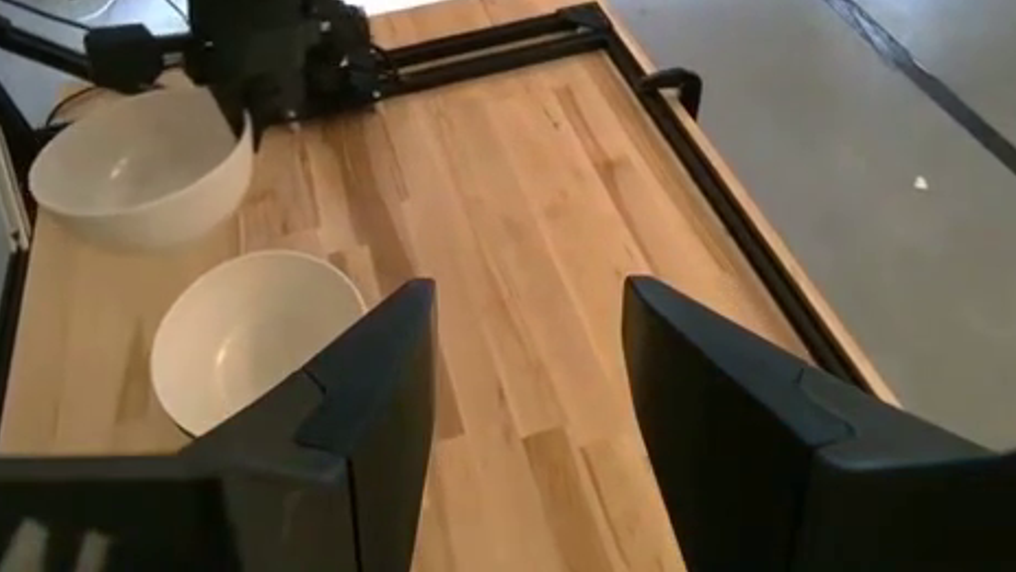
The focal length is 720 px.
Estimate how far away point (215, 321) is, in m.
0.52
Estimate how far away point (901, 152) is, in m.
1.98
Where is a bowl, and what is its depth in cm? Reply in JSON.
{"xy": [274, 303], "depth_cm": 53.2}
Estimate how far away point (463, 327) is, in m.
0.69
